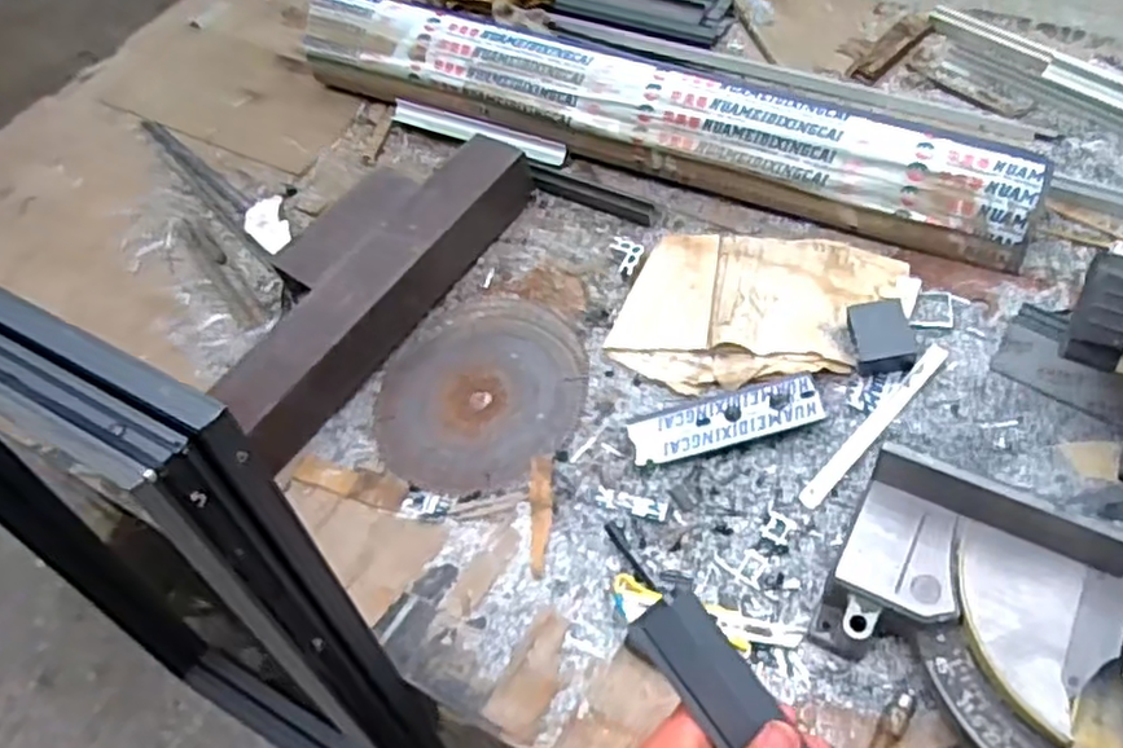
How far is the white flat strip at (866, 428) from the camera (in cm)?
91.3
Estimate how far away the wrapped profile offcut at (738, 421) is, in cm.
92.0
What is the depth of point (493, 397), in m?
0.988
